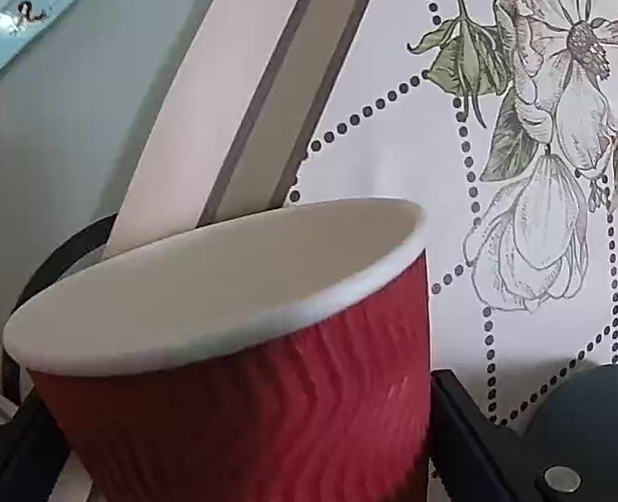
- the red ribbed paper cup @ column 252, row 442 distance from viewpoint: 68 millimetres.
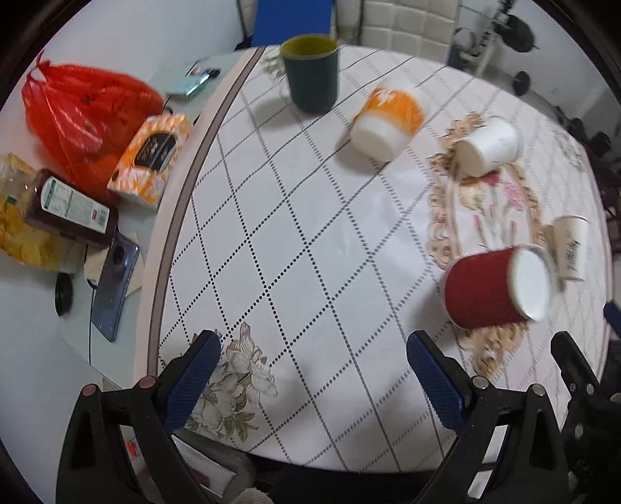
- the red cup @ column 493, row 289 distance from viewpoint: 146 millimetres.
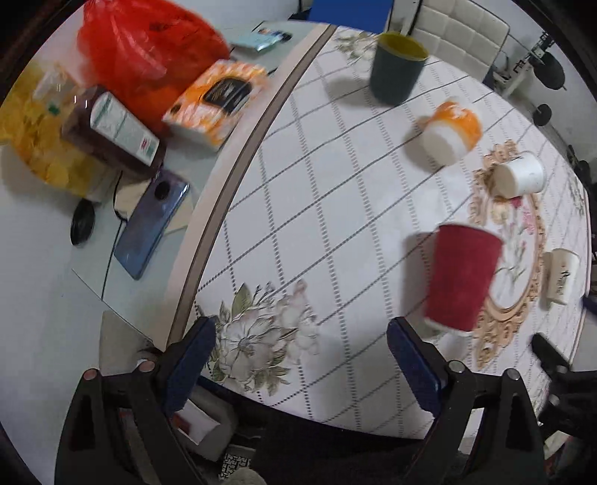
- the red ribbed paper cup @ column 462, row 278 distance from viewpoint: 172 millimetres.
